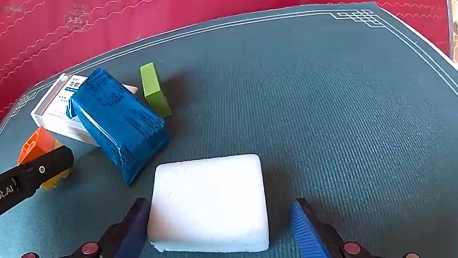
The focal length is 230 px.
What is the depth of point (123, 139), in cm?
15.1
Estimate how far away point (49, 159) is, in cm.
13.4
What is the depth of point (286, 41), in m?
0.250
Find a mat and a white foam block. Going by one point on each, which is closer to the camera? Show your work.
Mat: at (370, 129), depth ≈ 14.4 cm
White foam block: at (210, 203), depth ≈ 10.7 cm
Compare the depths: 10.7 < 14.4
Answer: white foam block
